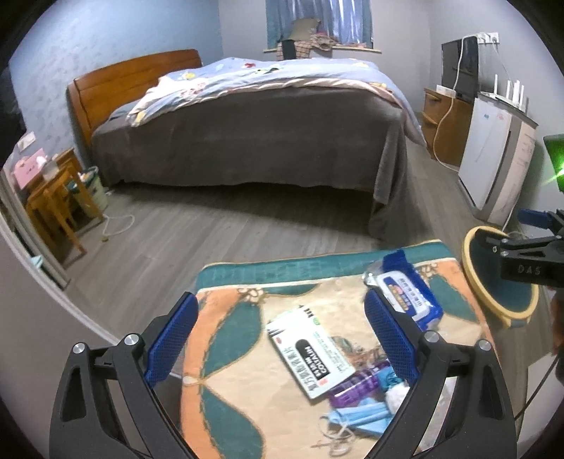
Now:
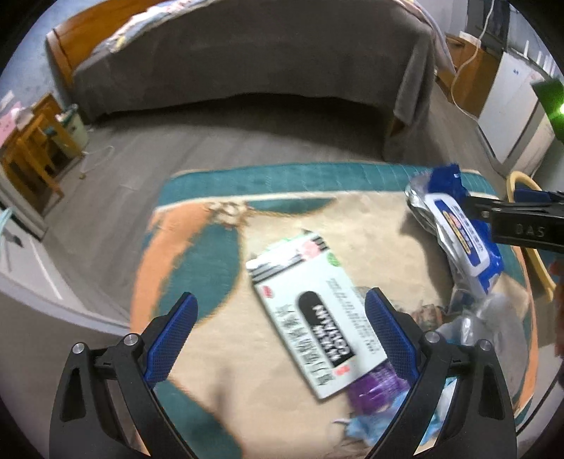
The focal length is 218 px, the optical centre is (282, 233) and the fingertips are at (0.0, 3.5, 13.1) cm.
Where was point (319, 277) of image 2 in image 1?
[308, 331]
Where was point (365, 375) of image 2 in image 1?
[338, 384]
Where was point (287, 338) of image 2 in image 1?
[290, 365]
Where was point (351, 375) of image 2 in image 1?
[329, 384]
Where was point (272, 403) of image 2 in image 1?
[281, 405]
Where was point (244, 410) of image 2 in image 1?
[263, 411]
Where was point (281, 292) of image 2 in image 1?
[286, 340]
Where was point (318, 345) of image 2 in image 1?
[308, 368]
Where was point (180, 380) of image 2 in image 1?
[222, 395]
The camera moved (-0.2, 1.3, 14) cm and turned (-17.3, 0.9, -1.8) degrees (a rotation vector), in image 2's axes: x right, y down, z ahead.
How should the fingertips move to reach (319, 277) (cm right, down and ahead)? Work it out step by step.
Match in image 1: (308, 331)
Lens distortion: too large to triangulate
Estimated depth ≈ 17.1 cm
Right of the camera = (x - centre x) · depth / focal length = (319 - 282) · 17.1 / 218 = 2.9 cm
Down from the camera = (y - centre y) · depth / focal length = (277 - 233) · 17.1 / 218 = 3.5 cm
Offset = (right, down, depth) - fingertips = (2.9, 3.5, 17.1) - (0.0, 3.5, 13.1) = (2.9, 0.0, 4.0) cm
Would the fingertips close on that exact spot? no
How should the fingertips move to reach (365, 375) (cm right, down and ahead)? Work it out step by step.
Match in image 1: (338, 384)
Lens distortion: too large to triangulate
Estimated depth ≈ 13.0 cm
Right of the camera ≈ 6.3 cm
Down from the camera ≈ 10.7 cm
Offset = (right, down, depth) - fingertips = (6.3, 10.7, 13.0) - (0.0, 3.5, 13.1) = (6.3, 7.2, -0.1) cm
Would the fingertips close on that exact spot? no
